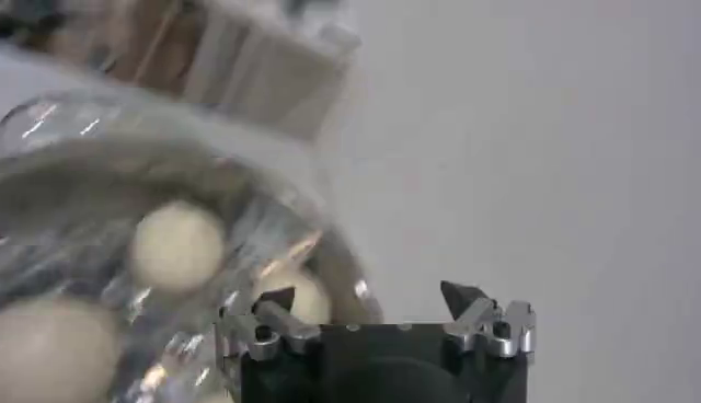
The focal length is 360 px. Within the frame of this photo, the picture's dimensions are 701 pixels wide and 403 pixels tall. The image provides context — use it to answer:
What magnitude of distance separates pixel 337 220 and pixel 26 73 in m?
0.559

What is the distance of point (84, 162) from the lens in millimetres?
263

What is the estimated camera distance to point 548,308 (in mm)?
383

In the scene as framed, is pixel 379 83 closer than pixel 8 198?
No

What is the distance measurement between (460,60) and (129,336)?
1.775ft

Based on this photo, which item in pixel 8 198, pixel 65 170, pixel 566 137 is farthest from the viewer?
pixel 566 137

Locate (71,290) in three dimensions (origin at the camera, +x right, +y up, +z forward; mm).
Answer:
(-203, -61, 255)

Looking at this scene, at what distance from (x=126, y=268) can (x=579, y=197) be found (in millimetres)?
438

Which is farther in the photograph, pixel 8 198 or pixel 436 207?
pixel 436 207

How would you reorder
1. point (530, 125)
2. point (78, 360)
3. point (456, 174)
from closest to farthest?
point (78, 360) → point (530, 125) → point (456, 174)

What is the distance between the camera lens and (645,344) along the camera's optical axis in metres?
0.309

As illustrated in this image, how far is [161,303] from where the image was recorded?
11.14 inches

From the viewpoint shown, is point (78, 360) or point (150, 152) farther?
point (150, 152)

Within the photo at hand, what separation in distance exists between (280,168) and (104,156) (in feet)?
1.533

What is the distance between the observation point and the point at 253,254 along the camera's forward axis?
363mm

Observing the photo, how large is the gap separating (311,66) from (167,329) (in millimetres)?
764

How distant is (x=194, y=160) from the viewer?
12.28 inches

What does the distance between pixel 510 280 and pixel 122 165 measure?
42.1 cm

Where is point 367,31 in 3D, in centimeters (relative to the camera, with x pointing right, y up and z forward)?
(3.0, 36.9, 74.8)

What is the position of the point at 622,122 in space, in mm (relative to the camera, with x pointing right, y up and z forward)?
(272, 85, 355)

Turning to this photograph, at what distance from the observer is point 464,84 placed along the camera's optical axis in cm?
53.1

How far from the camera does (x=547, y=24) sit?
442 mm

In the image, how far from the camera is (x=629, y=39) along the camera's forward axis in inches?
14.30
